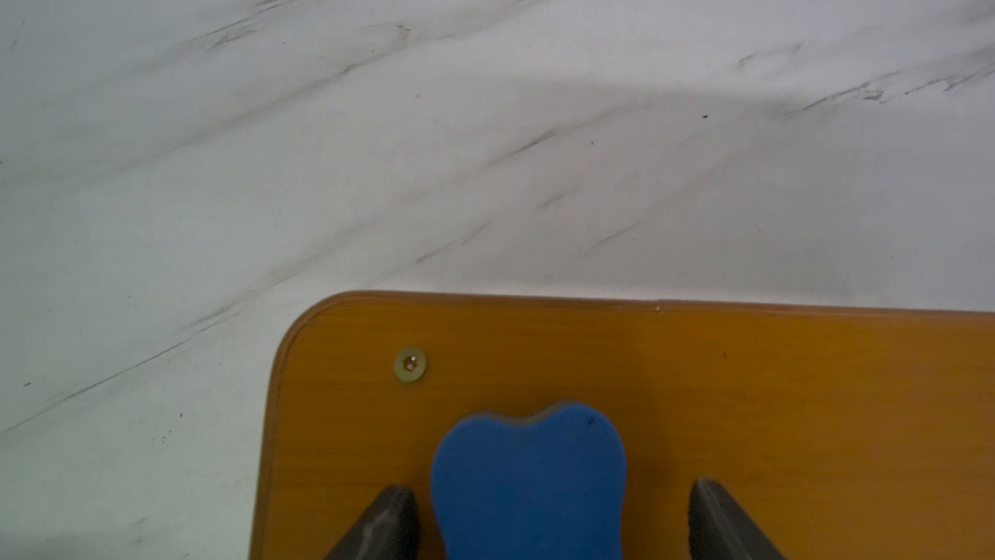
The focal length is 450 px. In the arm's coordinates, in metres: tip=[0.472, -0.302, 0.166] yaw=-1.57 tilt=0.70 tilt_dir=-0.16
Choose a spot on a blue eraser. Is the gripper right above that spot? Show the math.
Blue eraser: at (528, 454)
Where the gripper would land: (540, 501)
Error right in the image ≈ -0.004 m
Error up in the image ≈ 0.012 m
Image right, in the arm's axes = (cos(yaw), sin(yaw)) = (cos(-1.57), sin(-1.57)) = (0.001, -1.000)
Image up, in the arm's axes = (-sin(yaw), cos(yaw)) = (1.000, 0.001)
Move = error right · image right + error up · image up = -0.004 · (0.001, -1.000) + 0.012 · (1.000, 0.001) = (0.012, 0.004) m
New position = tip + move = (0.472, -0.302) + (0.012, 0.004) = (0.484, -0.298) m
Distance to move = √(0.012² + 0.004²) = 0.013 m
Lined up (within 0.02 m)? 0.013 < 0.02, so yes
